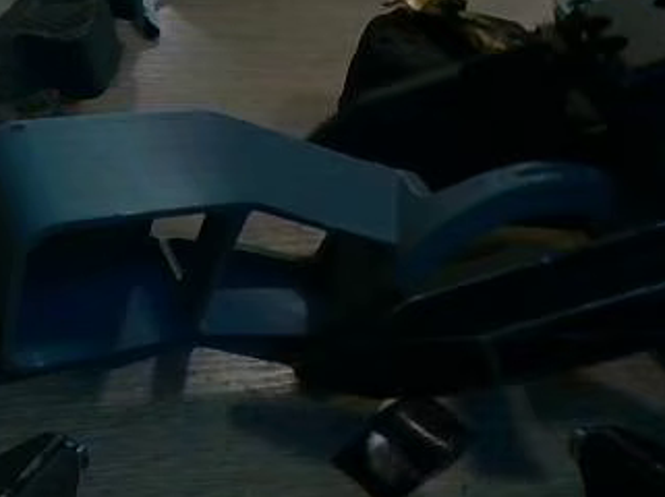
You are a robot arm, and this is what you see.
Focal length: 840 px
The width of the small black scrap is 19 mm.
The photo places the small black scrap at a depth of 181 mm.
